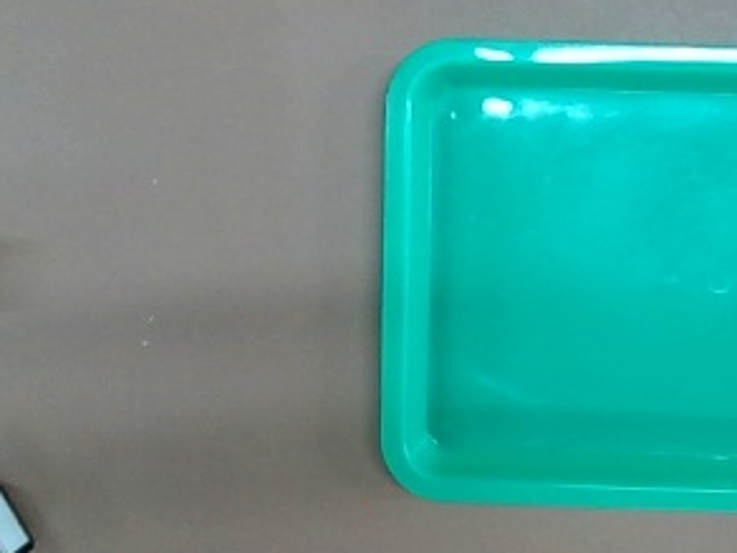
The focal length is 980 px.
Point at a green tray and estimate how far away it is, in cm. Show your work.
Position in the image: (680, 286)
Opposite edges: (675, 509), (689, 49)
Apparent size = √((689 - 675)² + (509 - 49)²) = 460 px
Real size ≈ 26.2 cm
Distance from the camera = focal length × real size / apparent size = 980 × 26.2 / 460 = 55.8 cm
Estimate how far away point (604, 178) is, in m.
0.570
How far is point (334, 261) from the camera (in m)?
0.579
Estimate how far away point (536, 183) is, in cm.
57.1
